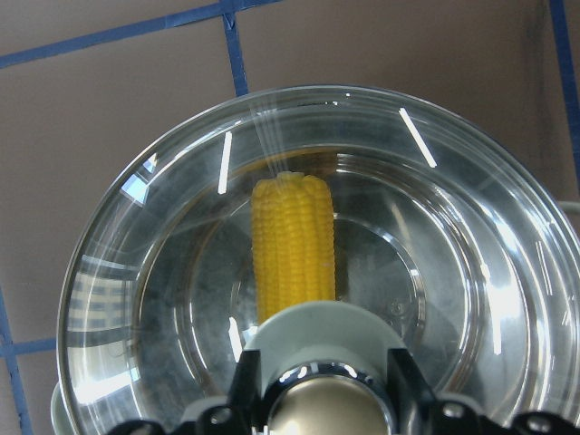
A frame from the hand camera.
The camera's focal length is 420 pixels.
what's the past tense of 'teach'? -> Taught
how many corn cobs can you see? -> There is one corn cob.
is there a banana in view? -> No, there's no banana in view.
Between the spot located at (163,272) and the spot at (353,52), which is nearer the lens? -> spot located at (163,272)
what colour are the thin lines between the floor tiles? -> Blue
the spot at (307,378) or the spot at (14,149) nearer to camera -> spot at (307,378)
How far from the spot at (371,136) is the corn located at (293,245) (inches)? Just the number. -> 3
